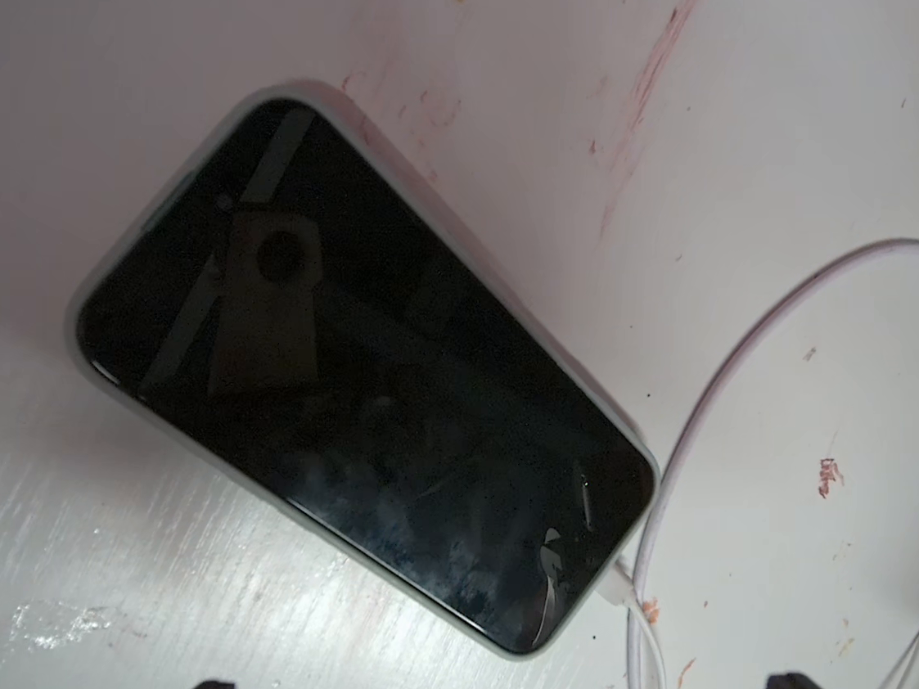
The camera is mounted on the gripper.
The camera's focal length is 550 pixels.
Is the phone @ (291, 317) small enough across to fit a 4 cm opening?

nope

What distance is the phone @ (291, 317) from the camera at? Reply in plain English.

Approximately 12.6 cm.

Give an estimate of the overall length of the phone @ (291, 317). Reply in plain English.

Best guess, 14.5 cm.

